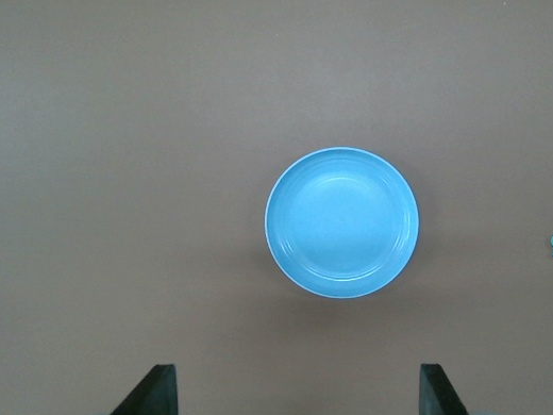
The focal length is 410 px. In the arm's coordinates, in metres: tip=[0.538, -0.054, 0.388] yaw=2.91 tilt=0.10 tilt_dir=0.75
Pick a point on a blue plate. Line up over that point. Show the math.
Blue plate: at (341, 217)
Going straight down, the gripper lands at: (334, 213)
Offset right in the picture ≈ 0.008 m
Offset up in the picture ≈ -0.005 m
Picture right, in the arm's axes = (cos(yaw), sin(yaw)) = (cos(2.91), sin(2.91)) = (-0.973, 0.230)
Picture up, in the arm's axes = (-sin(yaw), cos(yaw)) = (-0.230, -0.973)
Move = offset right · picture right + offset up · picture up = 0.008 · (-0.973, 0.230) + (-0.005) · (-0.230, -0.973) = (-0.007, 0.007) m
Target = tip + move = (0.538, -0.054) + (-0.007, 0.007) = (0.531, -0.047) m
Distance to move = √((-0.007)² + 0.007²) = 0.010 m
Already lined up (within 0.02 m)? 0.010 < 0.02, so yes
